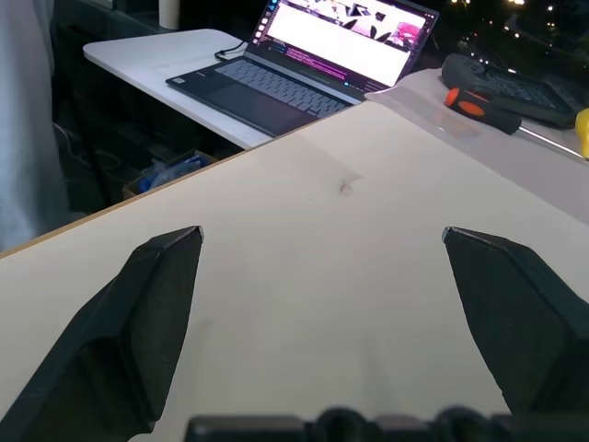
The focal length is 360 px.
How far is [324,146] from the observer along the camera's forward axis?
31.0cm

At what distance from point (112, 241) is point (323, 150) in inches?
7.20

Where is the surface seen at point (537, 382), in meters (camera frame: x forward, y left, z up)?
(0.066, -0.046, -0.029)

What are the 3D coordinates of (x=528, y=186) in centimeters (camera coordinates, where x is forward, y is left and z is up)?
(34.6, -23.0, 3.8)

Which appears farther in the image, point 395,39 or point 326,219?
point 395,39

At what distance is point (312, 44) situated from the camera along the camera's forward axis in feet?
2.29

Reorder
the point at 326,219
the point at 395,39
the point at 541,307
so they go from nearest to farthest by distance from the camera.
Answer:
the point at 541,307 → the point at 326,219 → the point at 395,39

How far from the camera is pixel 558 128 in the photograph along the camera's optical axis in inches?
19.27

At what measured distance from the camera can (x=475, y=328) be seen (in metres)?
0.09

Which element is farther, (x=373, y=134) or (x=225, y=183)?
(x=373, y=134)

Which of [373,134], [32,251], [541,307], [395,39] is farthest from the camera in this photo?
[395,39]

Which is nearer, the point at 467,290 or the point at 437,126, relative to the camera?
the point at 467,290

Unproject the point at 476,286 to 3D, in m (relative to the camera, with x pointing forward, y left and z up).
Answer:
(0.087, -0.045, -0.015)

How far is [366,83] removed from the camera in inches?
27.22

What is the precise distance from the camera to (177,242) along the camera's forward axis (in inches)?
3.34

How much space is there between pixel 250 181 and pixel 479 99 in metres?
0.36

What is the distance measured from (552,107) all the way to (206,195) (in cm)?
50.7

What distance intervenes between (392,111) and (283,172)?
202 mm

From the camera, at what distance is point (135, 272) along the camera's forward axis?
0.235 feet

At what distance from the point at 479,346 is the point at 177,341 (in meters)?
0.07

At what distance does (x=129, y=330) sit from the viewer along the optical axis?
61mm

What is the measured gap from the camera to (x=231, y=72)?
63.6 centimetres

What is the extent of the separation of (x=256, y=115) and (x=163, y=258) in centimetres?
49.4
